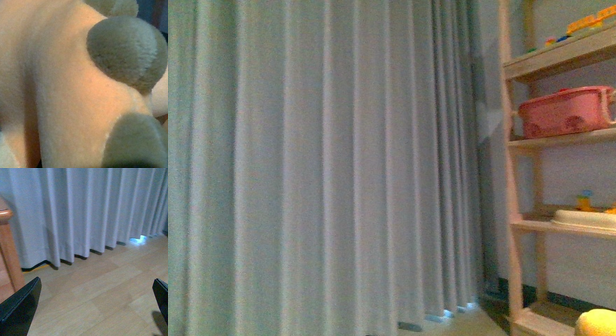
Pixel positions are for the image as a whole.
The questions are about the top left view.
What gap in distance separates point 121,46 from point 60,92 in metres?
0.021

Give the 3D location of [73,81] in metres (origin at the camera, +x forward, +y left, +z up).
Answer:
(0.064, 0.003, 0.001)

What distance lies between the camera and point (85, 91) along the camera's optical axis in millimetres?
62

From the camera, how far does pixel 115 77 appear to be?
62 mm

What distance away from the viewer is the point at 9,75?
107mm

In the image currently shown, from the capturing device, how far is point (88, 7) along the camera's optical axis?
0.242 feet

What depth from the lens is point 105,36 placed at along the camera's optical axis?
0.201 ft

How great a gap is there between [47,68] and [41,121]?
0.017 metres

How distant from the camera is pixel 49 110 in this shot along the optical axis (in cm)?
6.8

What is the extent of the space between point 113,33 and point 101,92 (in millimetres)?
15

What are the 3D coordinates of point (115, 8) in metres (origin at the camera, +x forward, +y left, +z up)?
(0.072, -0.009, 0.023)

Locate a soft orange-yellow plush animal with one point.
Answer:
(60, 84)

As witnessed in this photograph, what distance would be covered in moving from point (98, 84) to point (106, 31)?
0.046 feet

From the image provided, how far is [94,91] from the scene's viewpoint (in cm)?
6.2

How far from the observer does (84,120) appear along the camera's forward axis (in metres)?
0.061
